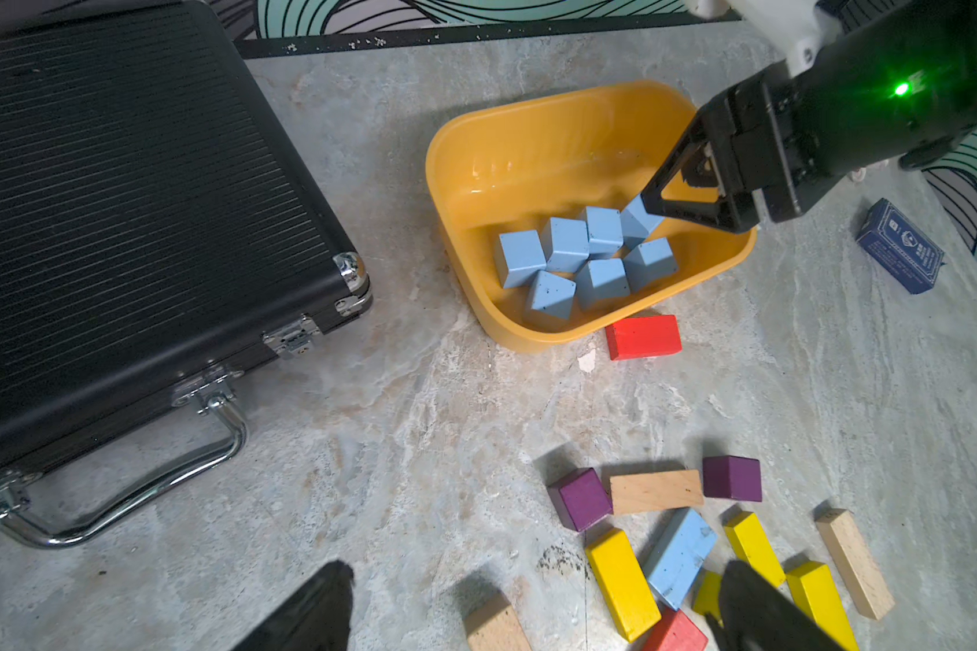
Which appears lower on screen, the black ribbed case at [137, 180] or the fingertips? the fingertips
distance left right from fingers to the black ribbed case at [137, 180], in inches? 8.3 inches left
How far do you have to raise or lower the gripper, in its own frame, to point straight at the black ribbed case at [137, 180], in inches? 2.8 inches up
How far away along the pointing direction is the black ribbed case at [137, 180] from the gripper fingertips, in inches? 6.3 inches
